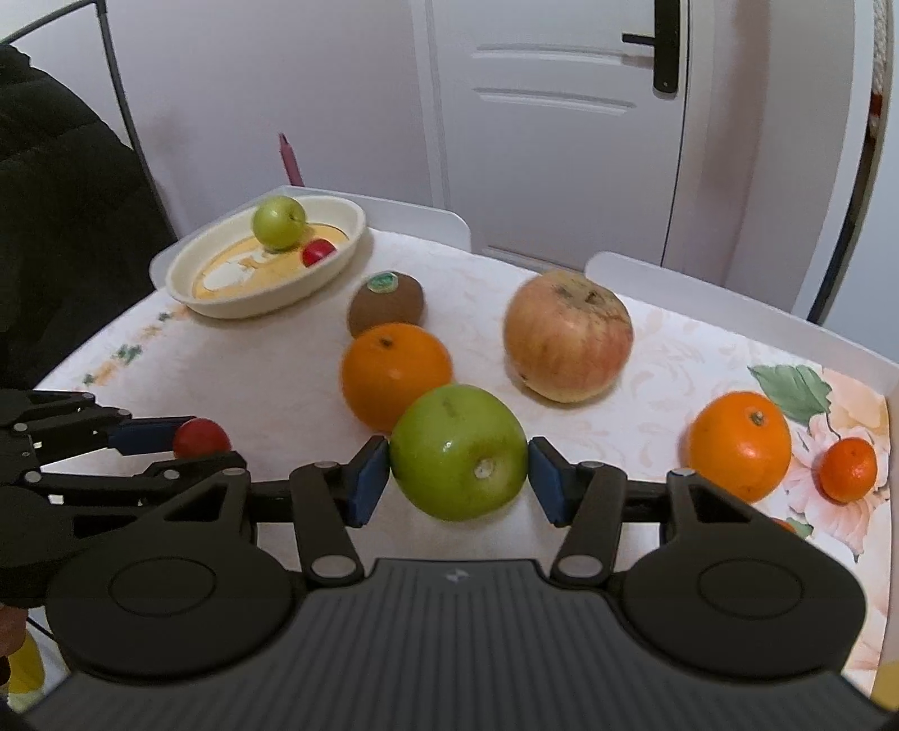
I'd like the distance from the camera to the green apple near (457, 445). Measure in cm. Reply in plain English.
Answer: About 12.2cm.
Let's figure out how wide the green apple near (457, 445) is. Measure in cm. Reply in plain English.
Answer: I'd put it at 4.4cm.
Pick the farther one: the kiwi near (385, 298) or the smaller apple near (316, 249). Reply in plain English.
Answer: It would be the smaller apple.
